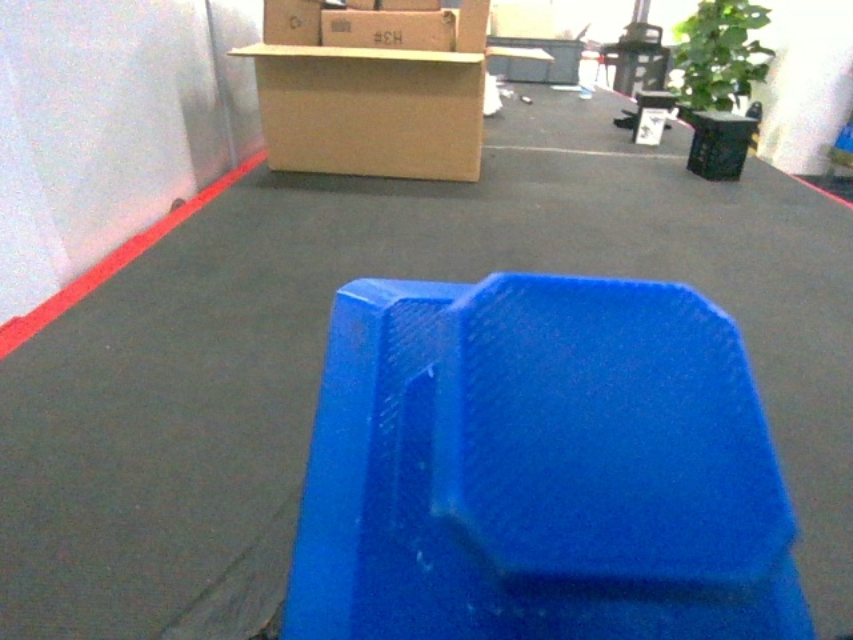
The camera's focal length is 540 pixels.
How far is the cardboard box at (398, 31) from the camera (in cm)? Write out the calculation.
Real span ≈ 26.8 cm
Endpoints: (321, 31), (455, 31)
Span in pixels = 455 - 321 = 134 px
Distance from the camera = focal length × real span / span in pixels = 540 × 26.8 / 134 = 108.0 cm
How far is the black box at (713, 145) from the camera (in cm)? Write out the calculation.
Real span ≈ 12.4 cm
Endpoints: (692, 144), (747, 149)
Span in pixels = √((747 - 692)² + (149 - 144)²) = 55 px
Distance from the camera = focal length × real span / span in pixels = 540 × 12.4 / 55 = 121.7 cm
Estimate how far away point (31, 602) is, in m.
0.334
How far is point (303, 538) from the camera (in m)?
0.069
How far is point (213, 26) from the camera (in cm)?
111.3
